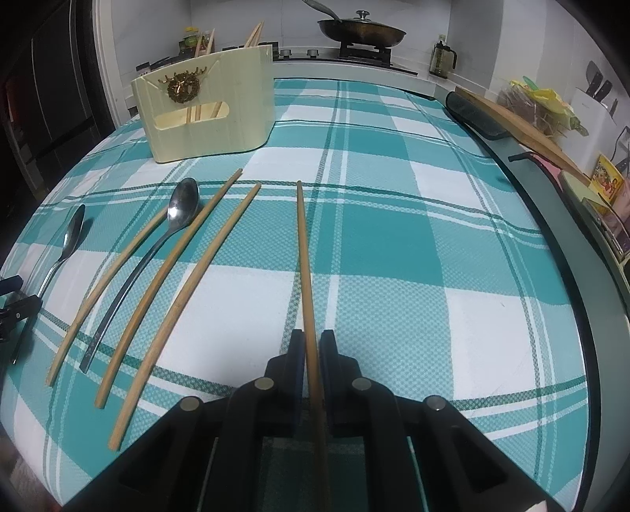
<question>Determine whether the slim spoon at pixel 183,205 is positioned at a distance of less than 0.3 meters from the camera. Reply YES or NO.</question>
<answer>YES</answer>
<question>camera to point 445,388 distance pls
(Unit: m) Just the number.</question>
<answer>0.108</answer>
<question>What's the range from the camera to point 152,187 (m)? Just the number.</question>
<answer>0.213</answer>
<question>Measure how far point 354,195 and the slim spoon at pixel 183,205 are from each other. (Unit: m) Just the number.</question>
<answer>0.142</answer>
